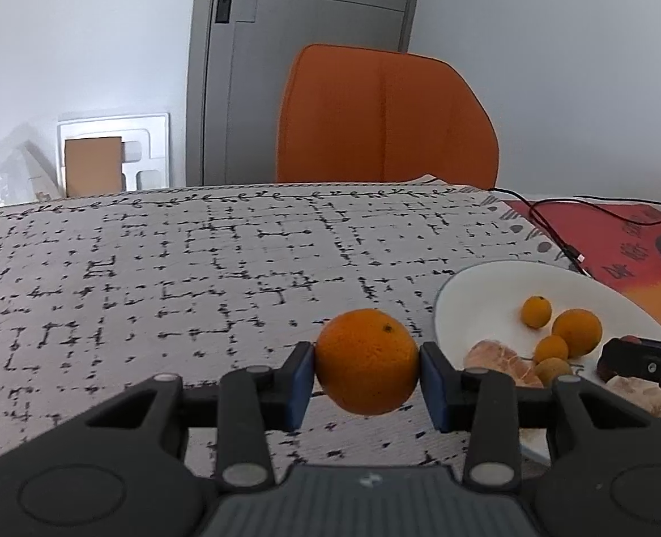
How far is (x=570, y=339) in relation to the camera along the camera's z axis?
0.26m

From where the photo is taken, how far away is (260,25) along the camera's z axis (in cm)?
138.5

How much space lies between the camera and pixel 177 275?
1.032 ft

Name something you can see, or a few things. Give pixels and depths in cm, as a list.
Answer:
- white plate [464, 292]: 28.7 cm
- orange chair [385, 116]: 77.5 cm

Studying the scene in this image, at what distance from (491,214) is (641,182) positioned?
0.57 m

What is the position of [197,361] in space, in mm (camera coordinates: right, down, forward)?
(-82, 57, 245)

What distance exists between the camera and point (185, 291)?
0.30 meters

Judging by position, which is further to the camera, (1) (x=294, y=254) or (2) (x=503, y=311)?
(1) (x=294, y=254)

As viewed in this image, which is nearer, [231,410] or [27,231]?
[231,410]

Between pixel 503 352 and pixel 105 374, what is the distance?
0.25m

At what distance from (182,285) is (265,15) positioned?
144.0 cm

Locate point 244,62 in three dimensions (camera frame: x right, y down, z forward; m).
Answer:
(-0.341, -0.780, 1.451)

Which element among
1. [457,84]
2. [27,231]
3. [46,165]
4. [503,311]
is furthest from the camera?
[46,165]

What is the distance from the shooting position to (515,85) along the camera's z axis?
3.527 ft

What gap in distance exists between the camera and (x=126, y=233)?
0.36m

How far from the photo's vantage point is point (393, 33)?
5.116ft

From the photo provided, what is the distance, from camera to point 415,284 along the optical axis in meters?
0.34

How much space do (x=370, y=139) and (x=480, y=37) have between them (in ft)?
2.57
